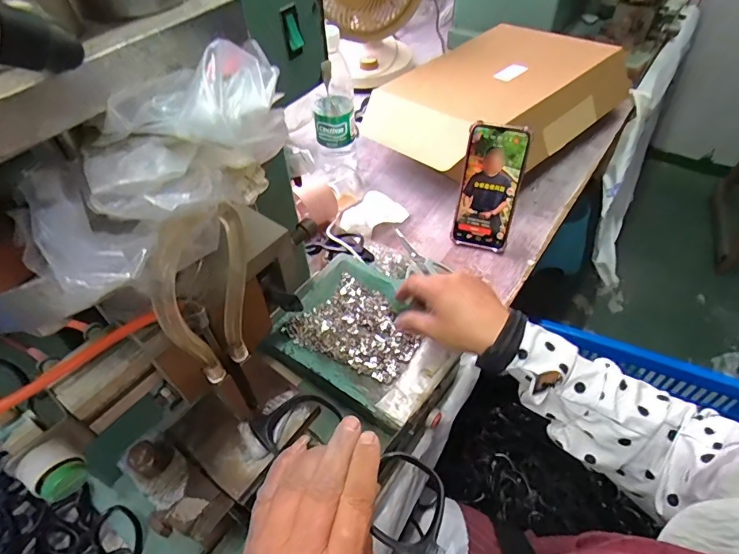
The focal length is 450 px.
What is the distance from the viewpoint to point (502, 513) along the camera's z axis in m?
0.697

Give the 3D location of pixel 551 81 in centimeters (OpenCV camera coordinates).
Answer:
(37.7, -40.5, 94.9)

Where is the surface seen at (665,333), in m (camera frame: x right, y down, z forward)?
(0.954, 0.183, 1.460)

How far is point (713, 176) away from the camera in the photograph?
6.624 feet

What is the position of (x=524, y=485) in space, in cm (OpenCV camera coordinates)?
(24.9, 33.5, 72.4)

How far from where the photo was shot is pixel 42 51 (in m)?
0.107

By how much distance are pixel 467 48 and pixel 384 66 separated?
0.207 metres

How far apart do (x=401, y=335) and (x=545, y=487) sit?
50.1 cm

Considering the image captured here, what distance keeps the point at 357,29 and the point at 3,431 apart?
3.169 ft

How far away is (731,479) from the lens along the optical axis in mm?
256

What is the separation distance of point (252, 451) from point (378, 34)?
2.970 ft

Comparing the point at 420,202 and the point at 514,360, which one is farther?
the point at 420,202

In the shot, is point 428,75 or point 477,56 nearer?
point 477,56

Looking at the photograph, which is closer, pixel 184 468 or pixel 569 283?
pixel 184 468

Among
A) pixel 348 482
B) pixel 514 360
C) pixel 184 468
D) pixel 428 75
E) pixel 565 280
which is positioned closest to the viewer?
pixel 348 482

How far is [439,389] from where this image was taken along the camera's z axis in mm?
466

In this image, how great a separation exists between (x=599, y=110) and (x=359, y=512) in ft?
2.773

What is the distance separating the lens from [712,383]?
0.881 m

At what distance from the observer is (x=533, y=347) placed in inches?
14.99

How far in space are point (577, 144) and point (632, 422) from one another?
59.5 centimetres

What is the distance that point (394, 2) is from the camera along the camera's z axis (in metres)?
0.884

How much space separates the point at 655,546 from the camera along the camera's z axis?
0.818 feet

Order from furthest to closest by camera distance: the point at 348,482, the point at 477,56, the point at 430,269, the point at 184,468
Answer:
1. the point at 477,56
2. the point at 430,269
3. the point at 184,468
4. the point at 348,482
